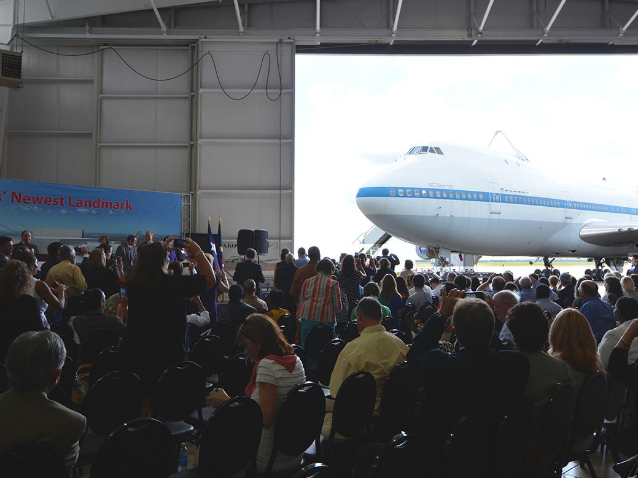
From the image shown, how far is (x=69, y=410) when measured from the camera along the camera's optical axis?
173 cm

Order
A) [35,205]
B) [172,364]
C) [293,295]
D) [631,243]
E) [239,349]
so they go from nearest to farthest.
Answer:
[172,364] < [239,349] < [293,295] < [35,205] < [631,243]

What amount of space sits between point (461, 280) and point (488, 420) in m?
4.06

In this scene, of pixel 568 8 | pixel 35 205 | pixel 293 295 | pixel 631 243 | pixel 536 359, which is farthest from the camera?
pixel 631 243

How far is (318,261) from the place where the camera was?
582cm

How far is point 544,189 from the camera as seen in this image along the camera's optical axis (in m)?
16.2

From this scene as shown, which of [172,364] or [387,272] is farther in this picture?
[387,272]

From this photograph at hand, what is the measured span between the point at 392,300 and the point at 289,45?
28.9ft

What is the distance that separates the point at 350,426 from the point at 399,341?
0.58 meters

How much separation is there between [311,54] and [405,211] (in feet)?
15.6

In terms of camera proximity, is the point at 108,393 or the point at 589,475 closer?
the point at 108,393

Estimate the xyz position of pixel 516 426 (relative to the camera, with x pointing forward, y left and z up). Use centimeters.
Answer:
(211, -79, -75)

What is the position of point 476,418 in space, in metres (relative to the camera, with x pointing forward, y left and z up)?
(1.99, -0.59, -0.68)

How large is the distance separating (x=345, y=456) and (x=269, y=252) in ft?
32.6

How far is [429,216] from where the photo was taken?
1370 centimetres

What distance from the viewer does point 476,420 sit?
1.98m

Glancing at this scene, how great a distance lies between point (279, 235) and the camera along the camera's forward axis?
41.1 feet

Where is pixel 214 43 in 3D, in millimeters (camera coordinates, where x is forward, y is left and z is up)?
(12703, 2524, 4730)

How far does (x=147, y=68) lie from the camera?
12.9 metres

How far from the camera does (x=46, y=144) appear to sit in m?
12.6

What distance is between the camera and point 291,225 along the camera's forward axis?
12508mm

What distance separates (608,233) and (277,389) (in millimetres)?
17260

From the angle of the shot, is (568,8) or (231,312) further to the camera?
(568,8)
